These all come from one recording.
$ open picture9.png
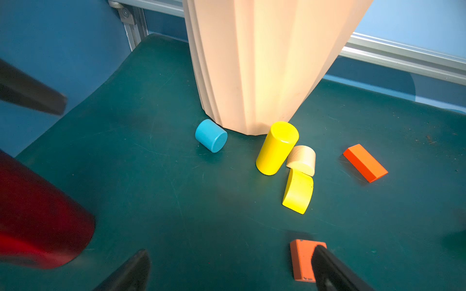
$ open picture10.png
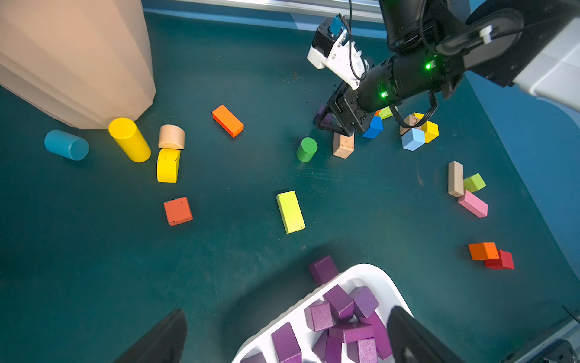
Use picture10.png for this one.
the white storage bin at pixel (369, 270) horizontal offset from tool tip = right: 4 in
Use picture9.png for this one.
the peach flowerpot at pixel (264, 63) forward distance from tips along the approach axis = 4 in
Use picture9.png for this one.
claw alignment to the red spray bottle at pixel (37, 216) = left: 4 in, up: 1 in
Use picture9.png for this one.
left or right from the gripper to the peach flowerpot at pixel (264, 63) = right
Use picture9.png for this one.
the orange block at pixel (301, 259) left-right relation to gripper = right
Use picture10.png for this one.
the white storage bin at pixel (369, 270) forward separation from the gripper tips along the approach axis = 6 in
